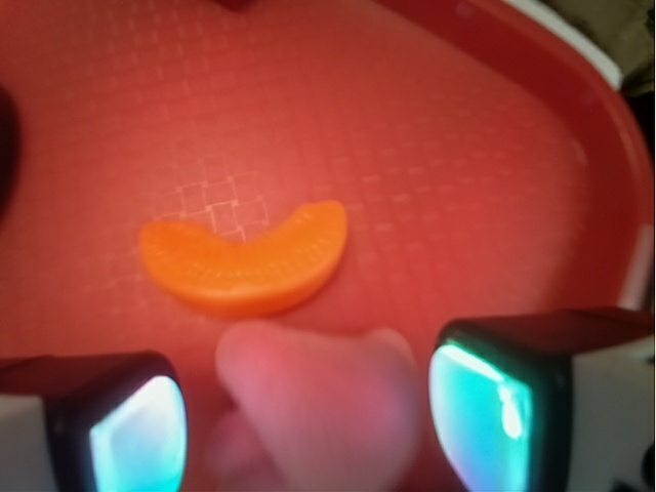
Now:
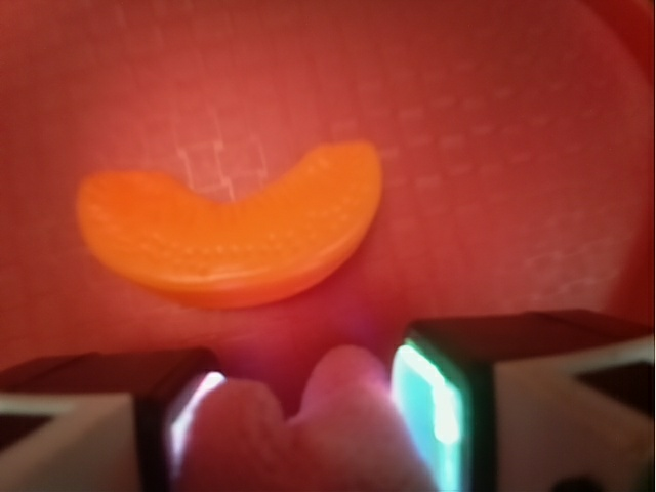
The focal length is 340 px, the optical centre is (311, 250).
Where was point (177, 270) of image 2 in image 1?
[210, 287]
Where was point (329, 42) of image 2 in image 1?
[313, 131]
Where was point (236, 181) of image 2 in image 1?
[248, 228]
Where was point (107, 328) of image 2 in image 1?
[152, 334]
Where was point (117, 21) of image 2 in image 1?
[163, 114]
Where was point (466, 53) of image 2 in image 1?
[411, 134]
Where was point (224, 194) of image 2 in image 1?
[240, 237]
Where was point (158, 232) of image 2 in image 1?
[196, 262]
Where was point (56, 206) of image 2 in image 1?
[118, 246]
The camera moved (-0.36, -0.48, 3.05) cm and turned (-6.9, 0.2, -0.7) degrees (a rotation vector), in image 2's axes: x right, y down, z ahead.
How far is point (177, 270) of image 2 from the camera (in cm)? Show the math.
In image 1: (210, 287)
Lens distortion: small
Corrected for the turn = (210, 287) rotated by (6.9, -0.2, 0.7) degrees = (209, 245)
Parallax in x = 209 − 177 = 32 px
Pixels from centre = 209 − 311 = -102 px
Depth = (focal length × move right − pixels from centre × move ahead) / parallax = (340 × (-0.36) − (-102) × 3.05) / 32 = (-122.4 − (-311.1)) / 32 = 188.7 / 32 = 5.9 cm
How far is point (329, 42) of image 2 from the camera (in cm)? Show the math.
In image 1: (313, 131)
Lens distortion: too large to triangulate
Estimated depth ≈ 7.8 cm
